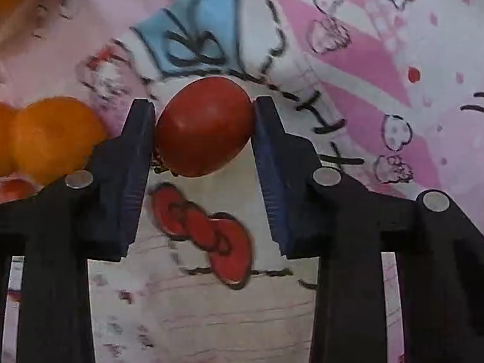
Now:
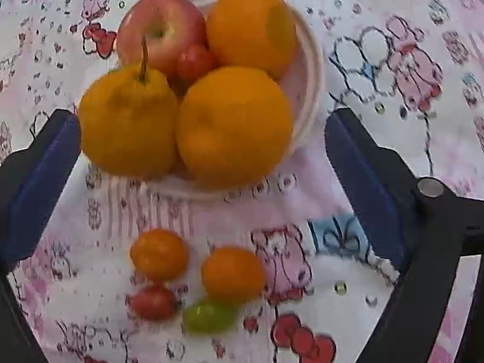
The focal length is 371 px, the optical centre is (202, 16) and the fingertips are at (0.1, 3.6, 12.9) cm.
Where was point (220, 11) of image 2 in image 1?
out of view
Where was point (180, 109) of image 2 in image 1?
out of view
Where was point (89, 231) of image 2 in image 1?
out of view
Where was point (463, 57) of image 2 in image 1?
out of view
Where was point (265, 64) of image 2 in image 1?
out of view
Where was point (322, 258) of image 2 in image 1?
[175, 84]
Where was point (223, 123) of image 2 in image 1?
out of view
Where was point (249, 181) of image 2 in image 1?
out of view
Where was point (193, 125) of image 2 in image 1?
out of view
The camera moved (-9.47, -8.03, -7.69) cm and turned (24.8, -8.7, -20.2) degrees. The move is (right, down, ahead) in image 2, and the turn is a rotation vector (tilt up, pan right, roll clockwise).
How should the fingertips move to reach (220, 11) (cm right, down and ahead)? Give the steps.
Same point in image 1: out of view, so can't triangulate
Depth ≈ 28.8 cm
Right of the camera = (x − centre x) × depth ÷ focal length = (220 − 202) × 28.8 ÷ 371 = 1.4 cm
Down from the camera = (y − centre y) × depth ÷ focal length = (11 − 16) × 28.8 ÷ 371 = -0.4 cm
From the fingertips = (right, down, depth) − fingertips = (1.4, -0.4, 28.8) − (0.1, 3.6, 12.9) = (1.3, -4.0, 15.9) cm
Is that point where the fingertips would close? no
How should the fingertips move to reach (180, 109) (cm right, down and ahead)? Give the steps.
Same point in image 1: out of view, so can't triangulate
Depth ≈ 24.6 cm
Right of the camera = (x − centre x) × depth ÷ focal length = (180 − 202) × 24.6 ÷ 371 = -1.5 cm
Down from the camera = (y − centre y) × depth ÷ focal length = (109 − 16) × 24.6 ÷ 371 = 6.2 cm
From the fingertips = (right, down, depth) − fingertips = (-1.5, 6.2, 24.6) − (0.1, 3.6, 12.9) = (-1.6, 2.6, 11.7) cm
Is that point where the fingertips would close? no
